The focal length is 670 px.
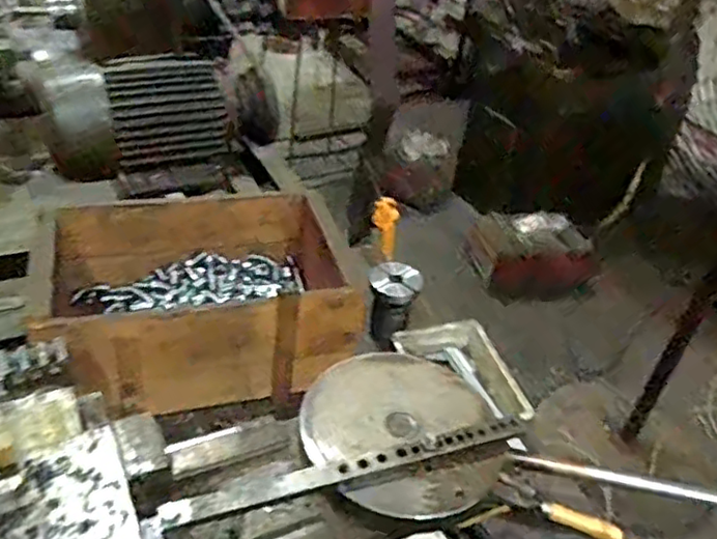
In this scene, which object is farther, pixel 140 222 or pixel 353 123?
pixel 353 123

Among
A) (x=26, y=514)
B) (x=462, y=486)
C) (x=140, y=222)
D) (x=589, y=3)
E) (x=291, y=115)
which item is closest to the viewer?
(x=26, y=514)

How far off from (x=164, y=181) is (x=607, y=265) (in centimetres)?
168.9

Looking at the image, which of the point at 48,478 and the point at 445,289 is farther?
the point at 445,289

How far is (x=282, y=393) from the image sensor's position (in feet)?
2.641

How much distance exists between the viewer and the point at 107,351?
0.700 metres

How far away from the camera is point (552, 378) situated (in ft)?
6.568

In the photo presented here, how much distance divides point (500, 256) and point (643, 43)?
830 mm

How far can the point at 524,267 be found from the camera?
7.775 feet

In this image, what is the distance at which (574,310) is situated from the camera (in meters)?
2.375

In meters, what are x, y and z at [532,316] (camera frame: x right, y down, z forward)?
(0.628, 0.171, 2.410)

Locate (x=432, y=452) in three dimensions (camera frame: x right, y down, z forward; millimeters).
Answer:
(65, 161, 588)

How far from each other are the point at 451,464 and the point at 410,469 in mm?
36

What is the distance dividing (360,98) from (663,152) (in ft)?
4.087

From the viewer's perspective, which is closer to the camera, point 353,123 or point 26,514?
point 26,514

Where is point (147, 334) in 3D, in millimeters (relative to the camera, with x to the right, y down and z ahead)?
(-226, 69, 714)

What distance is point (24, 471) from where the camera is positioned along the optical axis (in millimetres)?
475

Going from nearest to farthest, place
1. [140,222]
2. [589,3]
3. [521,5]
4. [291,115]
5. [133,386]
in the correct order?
[133,386] < [140,222] < [589,3] < [521,5] < [291,115]

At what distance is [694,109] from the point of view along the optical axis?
237.8 cm

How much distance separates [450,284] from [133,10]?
158.7cm

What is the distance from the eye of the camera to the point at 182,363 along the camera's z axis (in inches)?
29.55

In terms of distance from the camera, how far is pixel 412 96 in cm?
286.5

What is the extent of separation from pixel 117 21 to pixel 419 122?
176.9 cm
